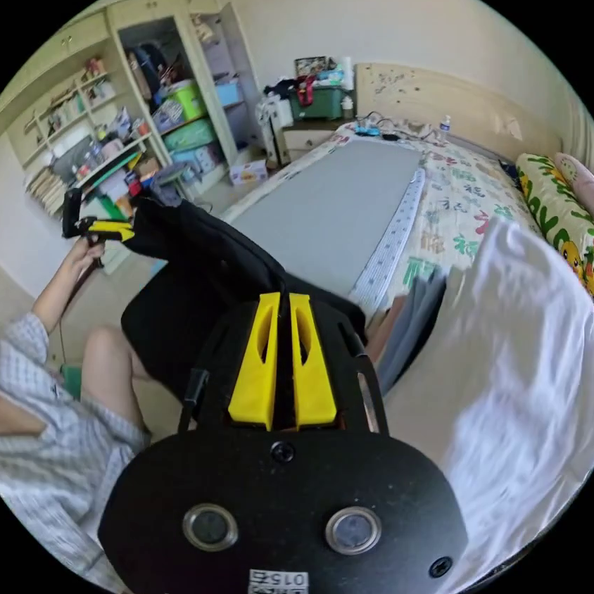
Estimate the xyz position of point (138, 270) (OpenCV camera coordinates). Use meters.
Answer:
(-1.693, -0.299, 1.718)

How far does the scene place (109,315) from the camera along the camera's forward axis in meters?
1.462

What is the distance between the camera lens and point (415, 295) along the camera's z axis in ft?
0.998

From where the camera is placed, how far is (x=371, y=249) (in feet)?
1.771

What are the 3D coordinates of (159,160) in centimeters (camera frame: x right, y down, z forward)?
(-162.6, -166.9, 172.0)

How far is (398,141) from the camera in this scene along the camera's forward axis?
118.6 centimetres

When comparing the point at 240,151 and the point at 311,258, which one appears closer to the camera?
the point at 311,258

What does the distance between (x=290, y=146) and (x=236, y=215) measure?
172.4 cm

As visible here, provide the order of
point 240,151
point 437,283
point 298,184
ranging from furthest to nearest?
point 240,151 > point 298,184 > point 437,283

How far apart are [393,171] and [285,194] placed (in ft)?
1.902

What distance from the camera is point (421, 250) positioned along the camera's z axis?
0.522 m

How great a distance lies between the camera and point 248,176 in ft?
7.176

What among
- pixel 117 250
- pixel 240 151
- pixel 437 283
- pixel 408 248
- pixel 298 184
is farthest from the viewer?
pixel 240 151

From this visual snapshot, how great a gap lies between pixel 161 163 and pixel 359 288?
2711mm

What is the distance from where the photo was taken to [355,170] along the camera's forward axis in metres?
0.877

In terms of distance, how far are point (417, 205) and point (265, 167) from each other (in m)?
2.080

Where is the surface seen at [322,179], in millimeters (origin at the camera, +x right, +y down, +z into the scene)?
(125, -552, 851)

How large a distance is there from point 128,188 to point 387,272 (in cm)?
302.4

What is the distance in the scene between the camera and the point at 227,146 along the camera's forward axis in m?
2.197

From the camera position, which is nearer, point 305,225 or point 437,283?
point 437,283

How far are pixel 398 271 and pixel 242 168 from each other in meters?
2.412

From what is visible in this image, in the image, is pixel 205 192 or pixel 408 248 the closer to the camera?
pixel 408 248

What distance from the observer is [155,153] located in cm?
164.5
